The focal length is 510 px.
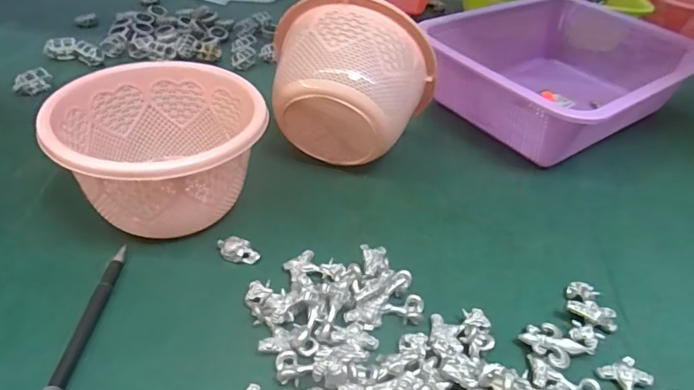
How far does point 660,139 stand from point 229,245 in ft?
1.611

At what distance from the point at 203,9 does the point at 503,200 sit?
49.4cm

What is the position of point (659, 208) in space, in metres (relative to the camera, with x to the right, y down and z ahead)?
(0.281, 0.012, 0.456)

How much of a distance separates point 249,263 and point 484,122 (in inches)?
11.12

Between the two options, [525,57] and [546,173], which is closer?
[546,173]

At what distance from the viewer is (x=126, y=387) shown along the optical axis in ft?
0.946

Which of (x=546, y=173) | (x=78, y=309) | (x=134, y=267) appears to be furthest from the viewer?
(x=546, y=173)

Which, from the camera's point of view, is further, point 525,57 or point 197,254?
point 525,57

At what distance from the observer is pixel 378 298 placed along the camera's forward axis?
32.6 centimetres

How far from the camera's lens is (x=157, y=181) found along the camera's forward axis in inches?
12.69

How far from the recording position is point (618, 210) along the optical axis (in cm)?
44.9

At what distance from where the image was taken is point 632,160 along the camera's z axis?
52.1 centimetres

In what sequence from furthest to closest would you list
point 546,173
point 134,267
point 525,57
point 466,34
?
point 525,57 > point 466,34 > point 546,173 > point 134,267

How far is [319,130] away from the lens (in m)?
0.425

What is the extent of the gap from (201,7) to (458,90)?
1.300ft

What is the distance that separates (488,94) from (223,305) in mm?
320

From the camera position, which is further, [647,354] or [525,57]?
[525,57]

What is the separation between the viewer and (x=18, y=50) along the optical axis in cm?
59.5

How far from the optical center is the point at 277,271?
36.1 centimetres

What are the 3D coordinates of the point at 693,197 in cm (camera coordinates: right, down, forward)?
(32.6, 0.2, 47.7)

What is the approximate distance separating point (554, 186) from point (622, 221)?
6.5 centimetres

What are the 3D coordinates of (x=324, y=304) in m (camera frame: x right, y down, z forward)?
(-0.014, 0.070, 0.323)

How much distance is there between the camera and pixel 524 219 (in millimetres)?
435
